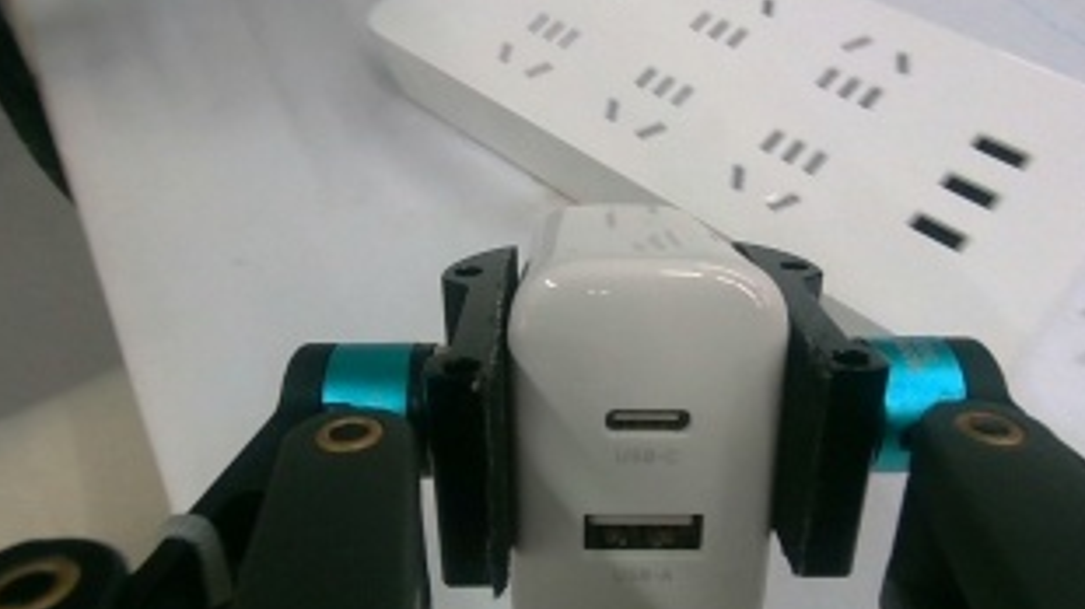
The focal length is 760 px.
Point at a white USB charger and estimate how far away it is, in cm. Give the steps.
Pixel: (638, 442)
Edges: (520, 435), (775, 447)
Apparent span = √((775 − 520)² + (447 − 435)²) = 255 px
Actual span ≈ 3.2 cm
Depth = focal length × actual span / apparent span = 760 × 3.2 / 255 = 9.5 cm
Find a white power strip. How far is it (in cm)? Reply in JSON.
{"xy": [775, 82], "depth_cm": 20.5}
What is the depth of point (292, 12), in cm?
30.4
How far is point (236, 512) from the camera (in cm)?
7.7
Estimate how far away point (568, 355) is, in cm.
9.2
